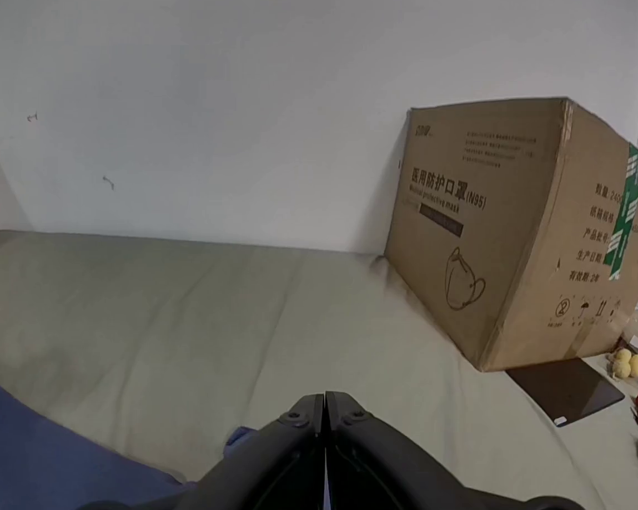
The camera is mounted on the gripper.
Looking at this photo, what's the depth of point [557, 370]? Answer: The depth is 503mm.
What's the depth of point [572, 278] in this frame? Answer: Estimated at 447mm.
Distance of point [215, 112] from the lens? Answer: About 810mm.
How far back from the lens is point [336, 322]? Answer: That's 599mm.
